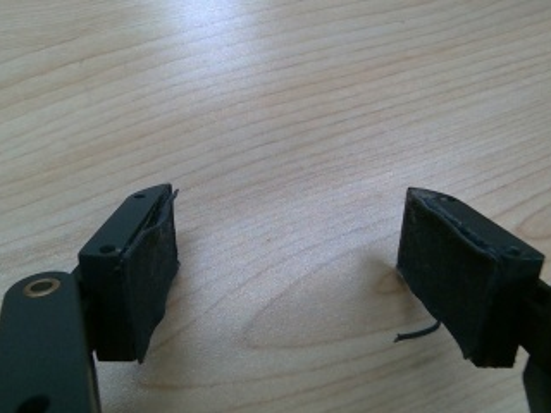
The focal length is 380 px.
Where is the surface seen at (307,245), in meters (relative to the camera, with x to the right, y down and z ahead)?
(0.009, 0.012, 0.113)

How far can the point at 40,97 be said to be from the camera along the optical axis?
0.131m

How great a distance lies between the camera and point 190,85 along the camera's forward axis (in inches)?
5.49

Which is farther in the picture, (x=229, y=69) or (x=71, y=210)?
(x=229, y=69)

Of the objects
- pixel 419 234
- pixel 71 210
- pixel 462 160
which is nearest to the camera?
pixel 419 234

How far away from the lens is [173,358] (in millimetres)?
95

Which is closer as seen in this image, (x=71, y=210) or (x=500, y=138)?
(x=71, y=210)

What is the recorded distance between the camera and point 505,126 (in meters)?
0.143

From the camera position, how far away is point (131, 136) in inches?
4.96

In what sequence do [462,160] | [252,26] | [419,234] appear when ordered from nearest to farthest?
[419,234] < [462,160] < [252,26]

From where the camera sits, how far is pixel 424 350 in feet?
0.334

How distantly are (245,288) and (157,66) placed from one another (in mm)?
94

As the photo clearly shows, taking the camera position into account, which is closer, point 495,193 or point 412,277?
point 412,277

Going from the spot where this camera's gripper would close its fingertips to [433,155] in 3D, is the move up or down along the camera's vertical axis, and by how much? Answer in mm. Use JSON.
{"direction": "up", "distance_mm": 25}

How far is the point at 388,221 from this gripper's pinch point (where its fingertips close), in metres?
0.034

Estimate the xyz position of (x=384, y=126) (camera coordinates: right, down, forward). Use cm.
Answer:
(3.9, -2.9, 13.8)

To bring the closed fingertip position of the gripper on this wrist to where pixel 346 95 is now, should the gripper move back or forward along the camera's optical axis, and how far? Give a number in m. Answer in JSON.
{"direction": "forward", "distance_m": 0.029}

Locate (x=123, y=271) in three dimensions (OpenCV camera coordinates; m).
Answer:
(-0.026, 0.011, 0.062)

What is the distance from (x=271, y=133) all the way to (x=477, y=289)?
84mm

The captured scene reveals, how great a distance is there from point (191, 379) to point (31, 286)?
4.8cm

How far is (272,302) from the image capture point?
0.104m

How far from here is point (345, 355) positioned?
9.9cm

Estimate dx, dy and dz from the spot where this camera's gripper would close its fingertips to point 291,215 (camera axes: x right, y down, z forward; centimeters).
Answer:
(0.3, -0.5, 0.4)

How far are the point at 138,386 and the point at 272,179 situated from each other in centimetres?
7.1

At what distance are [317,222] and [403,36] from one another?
0.323ft

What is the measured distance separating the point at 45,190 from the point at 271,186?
0.235 ft

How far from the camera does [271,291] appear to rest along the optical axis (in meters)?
0.106
